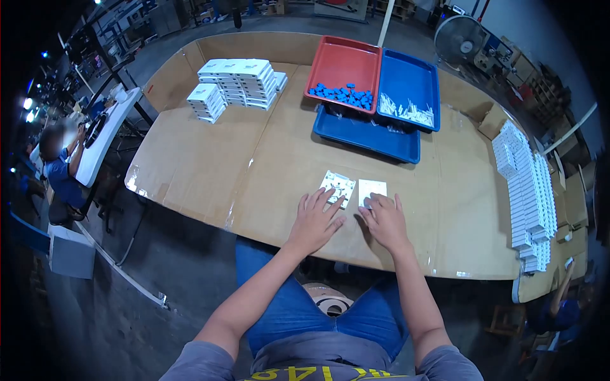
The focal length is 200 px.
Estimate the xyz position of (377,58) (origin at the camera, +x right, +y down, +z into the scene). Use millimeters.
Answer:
(251, -516, 572)

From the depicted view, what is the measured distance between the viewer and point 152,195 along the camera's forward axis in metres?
0.52

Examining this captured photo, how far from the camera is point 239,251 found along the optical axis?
584 millimetres

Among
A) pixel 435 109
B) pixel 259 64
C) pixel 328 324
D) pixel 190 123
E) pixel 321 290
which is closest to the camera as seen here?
pixel 328 324

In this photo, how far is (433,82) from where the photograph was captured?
559 millimetres

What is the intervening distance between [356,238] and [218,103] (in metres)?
0.65

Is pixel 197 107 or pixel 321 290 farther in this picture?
pixel 321 290

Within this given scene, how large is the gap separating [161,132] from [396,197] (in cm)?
87.4

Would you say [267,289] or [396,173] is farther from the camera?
[396,173]

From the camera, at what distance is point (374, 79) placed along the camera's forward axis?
572 mm

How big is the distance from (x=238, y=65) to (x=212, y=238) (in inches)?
40.44

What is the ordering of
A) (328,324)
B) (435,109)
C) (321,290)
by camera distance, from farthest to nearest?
(321,290)
(435,109)
(328,324)

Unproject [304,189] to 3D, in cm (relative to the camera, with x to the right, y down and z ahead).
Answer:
(-1.6, -1.7, 54.3)

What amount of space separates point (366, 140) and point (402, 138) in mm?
141

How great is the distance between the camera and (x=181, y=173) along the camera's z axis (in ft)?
1.80

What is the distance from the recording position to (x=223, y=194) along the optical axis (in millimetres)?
543

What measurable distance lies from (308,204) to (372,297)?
36.1 cm

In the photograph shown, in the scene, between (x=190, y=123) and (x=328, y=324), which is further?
(x=190, y=123)

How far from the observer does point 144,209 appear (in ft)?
3.95

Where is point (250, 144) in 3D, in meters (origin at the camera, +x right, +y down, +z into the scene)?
(-0.196, -0.167, 0.601)

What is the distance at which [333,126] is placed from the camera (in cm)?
61.5

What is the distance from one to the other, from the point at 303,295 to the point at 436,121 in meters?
0.72

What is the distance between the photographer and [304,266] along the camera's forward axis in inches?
42.56
